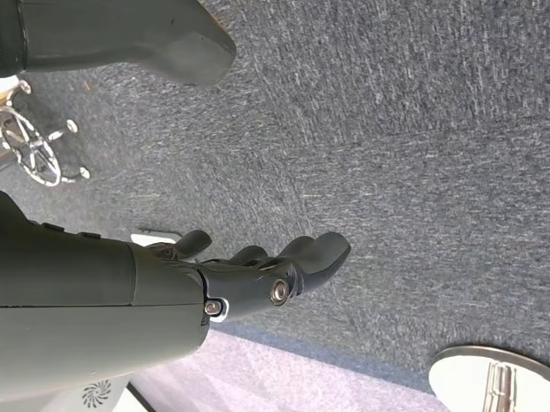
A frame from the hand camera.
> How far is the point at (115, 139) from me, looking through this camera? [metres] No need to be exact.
1.01m
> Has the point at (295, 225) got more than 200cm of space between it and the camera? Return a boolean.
false
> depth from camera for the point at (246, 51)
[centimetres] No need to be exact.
66cm
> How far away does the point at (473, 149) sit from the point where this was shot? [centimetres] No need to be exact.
59cm
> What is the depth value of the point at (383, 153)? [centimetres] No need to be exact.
66cm
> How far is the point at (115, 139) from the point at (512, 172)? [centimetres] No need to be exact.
92cm
